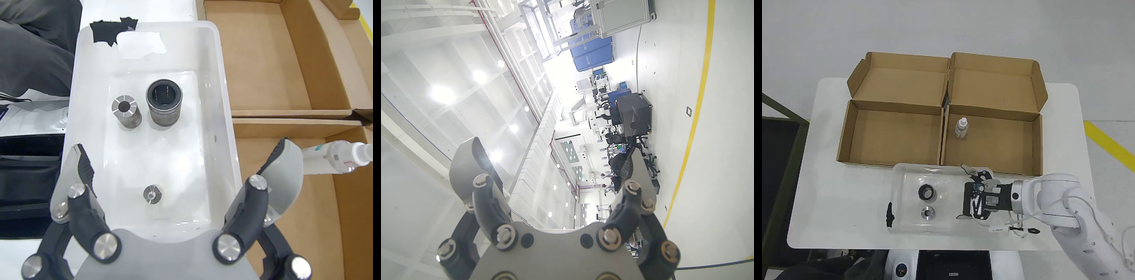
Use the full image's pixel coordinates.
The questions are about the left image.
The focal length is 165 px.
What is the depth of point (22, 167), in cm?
53.6
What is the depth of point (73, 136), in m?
0.19
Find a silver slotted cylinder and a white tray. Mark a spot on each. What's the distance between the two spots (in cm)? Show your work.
Silver slotted cylinder: pixel (126, 112), depth ≈ 24.5 cm
White tray: pixel (153, 37), depth ≈ 24.6 cm
Gap across the image ≈ 12.0 cm
Depth gap = 24.6 - 24.5 = 0.1 cm
Straight-line distance = √(gap across the image² + depth gap²) = √(12.0² + 0.1²) = 12.0 cm
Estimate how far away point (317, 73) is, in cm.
29.1
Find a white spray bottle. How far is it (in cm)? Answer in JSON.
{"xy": [338, 155], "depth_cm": 18.0}
